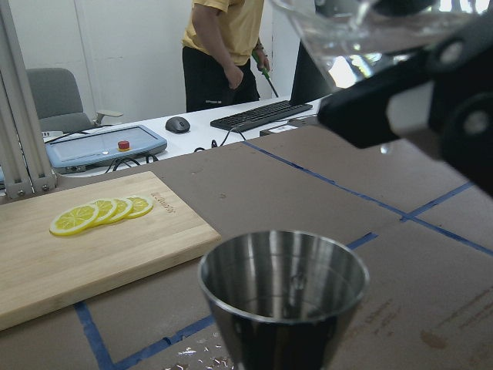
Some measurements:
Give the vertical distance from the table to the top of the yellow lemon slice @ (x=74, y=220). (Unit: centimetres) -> 2.7 centimeters
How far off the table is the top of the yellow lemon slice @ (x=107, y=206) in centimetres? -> 2.7 centimeters
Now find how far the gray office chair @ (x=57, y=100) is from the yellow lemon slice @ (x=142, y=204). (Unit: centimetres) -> 173.6 centimeters
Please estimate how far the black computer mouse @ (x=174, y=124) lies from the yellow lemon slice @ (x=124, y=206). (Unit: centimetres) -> 78.4 centimeters
